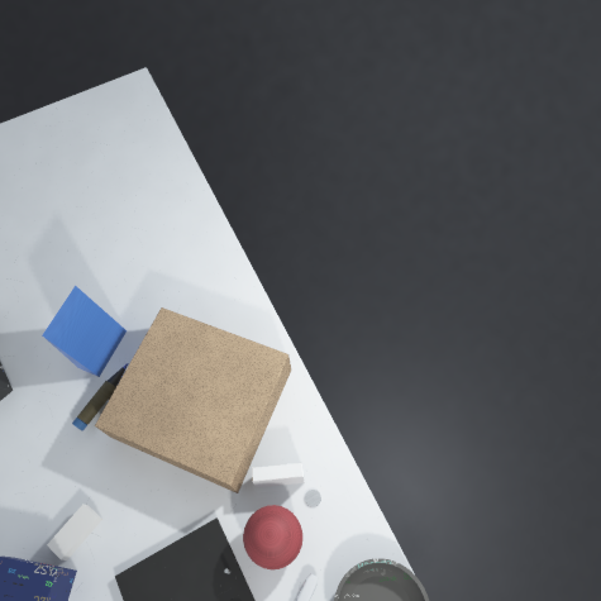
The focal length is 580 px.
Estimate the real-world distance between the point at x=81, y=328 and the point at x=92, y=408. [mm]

104

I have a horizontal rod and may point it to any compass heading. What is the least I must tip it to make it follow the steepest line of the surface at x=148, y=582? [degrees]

0

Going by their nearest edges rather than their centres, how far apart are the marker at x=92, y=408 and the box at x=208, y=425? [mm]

24

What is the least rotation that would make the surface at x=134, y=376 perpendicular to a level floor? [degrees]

90

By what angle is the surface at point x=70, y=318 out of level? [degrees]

73

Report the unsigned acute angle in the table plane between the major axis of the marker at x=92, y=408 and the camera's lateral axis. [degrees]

58

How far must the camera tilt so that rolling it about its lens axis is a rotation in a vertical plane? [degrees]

63

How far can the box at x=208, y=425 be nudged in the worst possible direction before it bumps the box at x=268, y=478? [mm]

11

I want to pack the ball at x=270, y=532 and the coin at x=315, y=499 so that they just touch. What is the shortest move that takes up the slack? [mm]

29

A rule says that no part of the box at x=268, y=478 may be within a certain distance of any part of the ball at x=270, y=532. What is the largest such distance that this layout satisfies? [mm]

27

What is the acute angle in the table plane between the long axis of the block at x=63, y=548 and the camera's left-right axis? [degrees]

52

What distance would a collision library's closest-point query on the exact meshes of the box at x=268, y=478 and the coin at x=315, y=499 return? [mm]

10

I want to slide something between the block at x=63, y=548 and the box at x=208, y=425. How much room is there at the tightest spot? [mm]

83

